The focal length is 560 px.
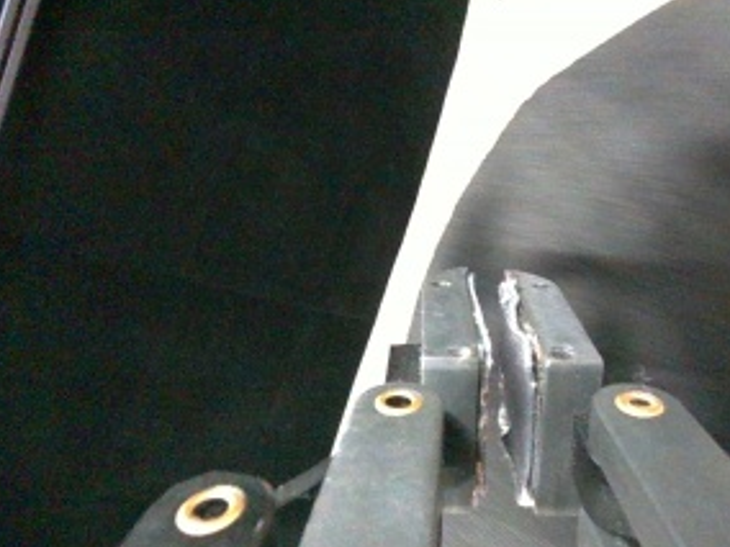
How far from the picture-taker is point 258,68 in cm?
110.4

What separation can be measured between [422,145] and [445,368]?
50.83 inches

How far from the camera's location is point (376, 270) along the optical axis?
1.354m

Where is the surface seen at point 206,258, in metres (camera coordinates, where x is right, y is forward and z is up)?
(-0.309, 1.160, 0.030)

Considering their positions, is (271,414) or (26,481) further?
(271,414)

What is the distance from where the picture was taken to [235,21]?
1.065m

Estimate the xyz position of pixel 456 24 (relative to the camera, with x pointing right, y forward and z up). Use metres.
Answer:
(0.216, 1.300, 0.587)

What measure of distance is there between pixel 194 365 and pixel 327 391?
328mm

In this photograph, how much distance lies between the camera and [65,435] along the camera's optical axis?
1131 millimetres

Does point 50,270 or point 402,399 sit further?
point 50,270

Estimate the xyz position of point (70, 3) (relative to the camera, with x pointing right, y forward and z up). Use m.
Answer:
(-0.460, 0.949, 0.427)

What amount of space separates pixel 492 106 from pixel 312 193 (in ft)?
2.175

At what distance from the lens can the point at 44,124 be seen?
0.978 meters

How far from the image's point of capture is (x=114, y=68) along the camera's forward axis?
3.283 ft

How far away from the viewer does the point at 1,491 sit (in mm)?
1102

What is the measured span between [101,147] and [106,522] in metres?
0.758

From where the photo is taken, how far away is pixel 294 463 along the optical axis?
1390 millimetres

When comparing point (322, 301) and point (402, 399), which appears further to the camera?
point (322, 301)

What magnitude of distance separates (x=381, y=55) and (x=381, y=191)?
29.6cm

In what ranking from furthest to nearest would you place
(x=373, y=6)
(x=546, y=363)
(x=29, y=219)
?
(x=373, y=6), (x=29, y=219), (x=546, y=363)

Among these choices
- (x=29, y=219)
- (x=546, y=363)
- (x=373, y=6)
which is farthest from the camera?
(x=373, y=6)

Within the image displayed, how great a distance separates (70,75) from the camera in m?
0.974

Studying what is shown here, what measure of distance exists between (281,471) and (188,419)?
0.277m
